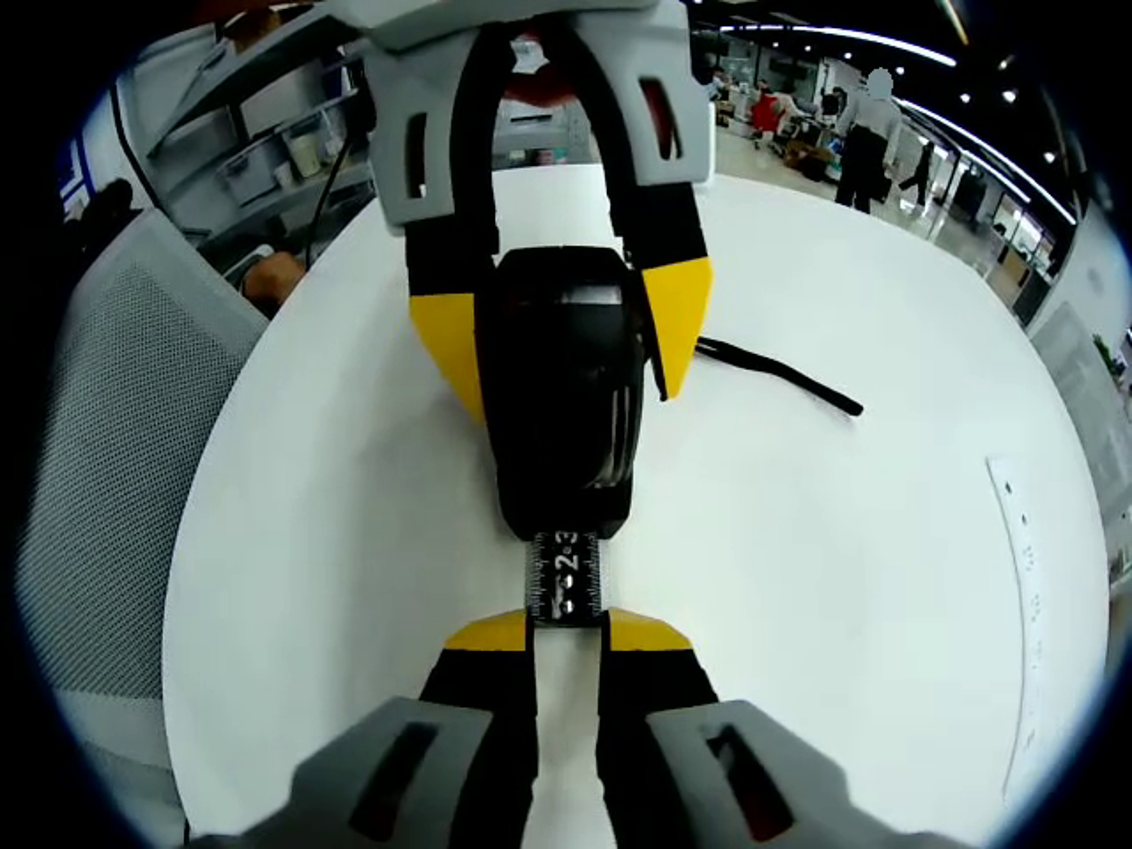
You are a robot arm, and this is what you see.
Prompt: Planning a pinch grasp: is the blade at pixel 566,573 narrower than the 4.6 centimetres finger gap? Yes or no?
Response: yes

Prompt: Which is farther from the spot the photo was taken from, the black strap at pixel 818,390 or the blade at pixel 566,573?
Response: the black strap

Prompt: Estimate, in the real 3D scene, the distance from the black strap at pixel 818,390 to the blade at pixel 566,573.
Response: roughly 16.1 centimetres

